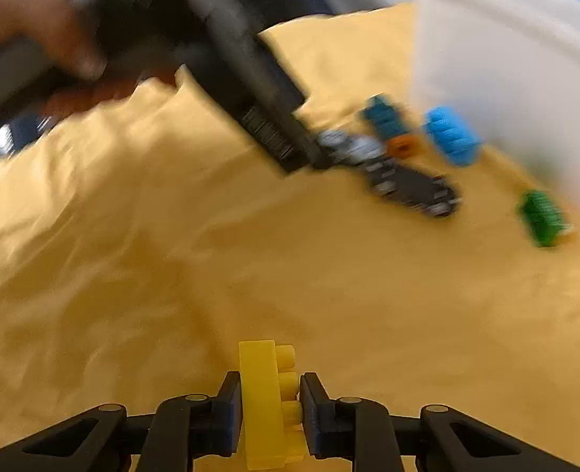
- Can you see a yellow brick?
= yes
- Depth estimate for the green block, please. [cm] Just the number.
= 22.7
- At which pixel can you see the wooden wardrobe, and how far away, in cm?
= not visible
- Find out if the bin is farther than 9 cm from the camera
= yes
